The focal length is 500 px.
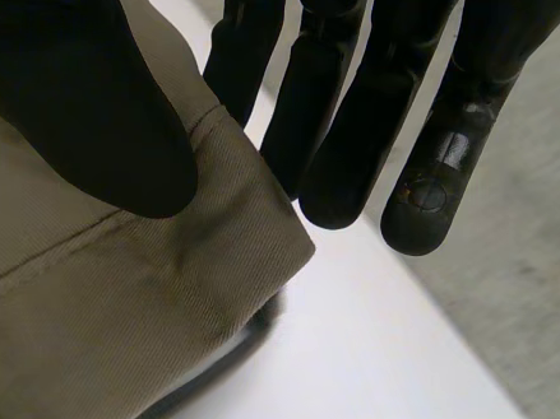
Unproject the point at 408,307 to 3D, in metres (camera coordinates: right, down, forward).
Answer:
(0.137, 0.105, 0.538)

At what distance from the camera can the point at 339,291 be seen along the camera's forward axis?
1.434ft

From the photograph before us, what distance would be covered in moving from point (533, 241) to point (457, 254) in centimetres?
8.1

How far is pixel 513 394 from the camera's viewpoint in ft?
1.942

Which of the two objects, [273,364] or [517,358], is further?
[517,358]

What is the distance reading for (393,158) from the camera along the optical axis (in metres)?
0.611

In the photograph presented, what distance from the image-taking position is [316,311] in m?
0.384

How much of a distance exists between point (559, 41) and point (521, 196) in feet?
0.529

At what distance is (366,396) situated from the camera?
13.97 inches

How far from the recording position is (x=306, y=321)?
36.2 centimetres

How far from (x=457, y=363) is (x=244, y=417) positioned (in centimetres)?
35.7

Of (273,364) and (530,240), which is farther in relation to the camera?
(530,240)

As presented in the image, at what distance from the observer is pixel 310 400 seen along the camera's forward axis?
0.996 ft

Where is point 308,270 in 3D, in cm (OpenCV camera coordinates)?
(2.3, 5.2, 42.2)

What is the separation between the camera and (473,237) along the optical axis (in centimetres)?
58.7

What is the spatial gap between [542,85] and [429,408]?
35.2 centimetres

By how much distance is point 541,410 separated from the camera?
1.906 ft

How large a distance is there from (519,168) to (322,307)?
30.5 centimetres

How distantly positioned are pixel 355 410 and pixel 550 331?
344mm

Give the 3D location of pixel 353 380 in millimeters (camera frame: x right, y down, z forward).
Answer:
(53, 123, 356)
